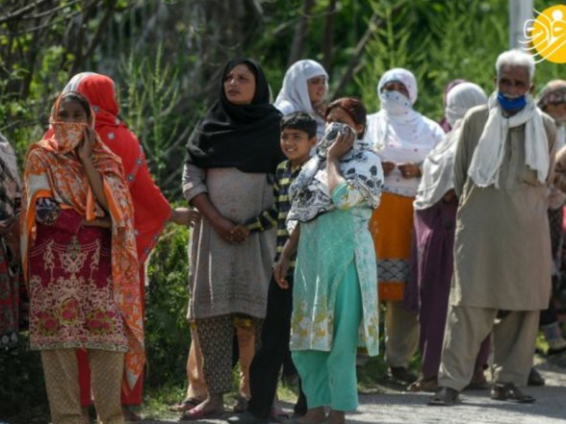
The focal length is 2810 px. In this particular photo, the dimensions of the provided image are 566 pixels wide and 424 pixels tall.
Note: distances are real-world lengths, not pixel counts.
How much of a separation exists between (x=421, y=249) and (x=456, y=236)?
4.14ft

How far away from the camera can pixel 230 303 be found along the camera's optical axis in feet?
50.5

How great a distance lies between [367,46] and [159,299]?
33.1 feet

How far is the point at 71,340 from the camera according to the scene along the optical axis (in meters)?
13.6

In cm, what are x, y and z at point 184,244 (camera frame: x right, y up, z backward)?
(-64, -21, -1815)

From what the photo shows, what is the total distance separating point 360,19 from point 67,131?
22819 millimetres

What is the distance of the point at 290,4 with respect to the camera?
1969 centimetres

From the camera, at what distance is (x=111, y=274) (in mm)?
13884

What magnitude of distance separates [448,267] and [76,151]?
16.5 feet

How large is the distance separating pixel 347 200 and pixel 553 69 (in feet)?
44.9

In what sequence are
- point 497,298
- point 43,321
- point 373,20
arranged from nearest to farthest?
1. point 43,321
2. point 497,298
3. point 373,20

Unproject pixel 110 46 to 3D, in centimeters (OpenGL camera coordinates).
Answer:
(-165, 158, -2685)

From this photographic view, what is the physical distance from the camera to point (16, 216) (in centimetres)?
1425

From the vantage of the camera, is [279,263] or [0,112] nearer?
[279,263]

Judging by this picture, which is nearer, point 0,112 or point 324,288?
point 324,288

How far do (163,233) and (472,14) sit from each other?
506 inches

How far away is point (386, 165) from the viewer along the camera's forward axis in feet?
61.6

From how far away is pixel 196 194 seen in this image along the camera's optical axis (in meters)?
15.6

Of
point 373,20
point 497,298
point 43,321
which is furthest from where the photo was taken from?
point 373,20

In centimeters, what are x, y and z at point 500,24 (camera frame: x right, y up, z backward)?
(241, 209, -3124)

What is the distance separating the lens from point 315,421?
1437 centimetres

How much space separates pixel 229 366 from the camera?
1554 centimetres

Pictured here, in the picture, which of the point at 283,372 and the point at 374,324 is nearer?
the point at 374,324
